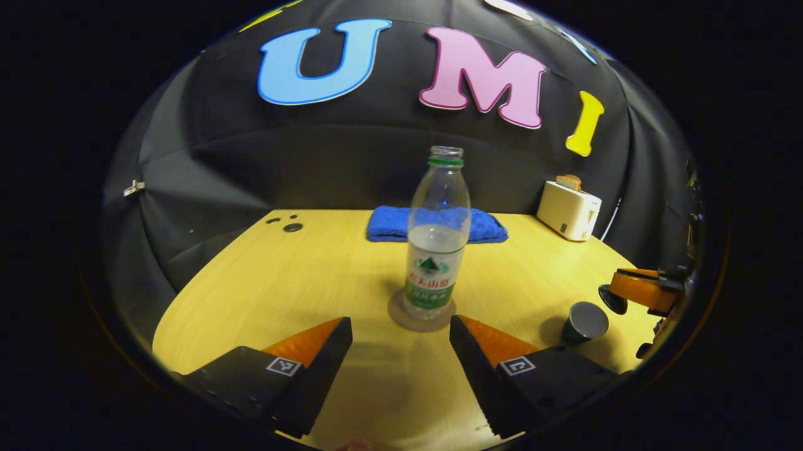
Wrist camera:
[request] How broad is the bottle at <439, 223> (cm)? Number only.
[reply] 6.0
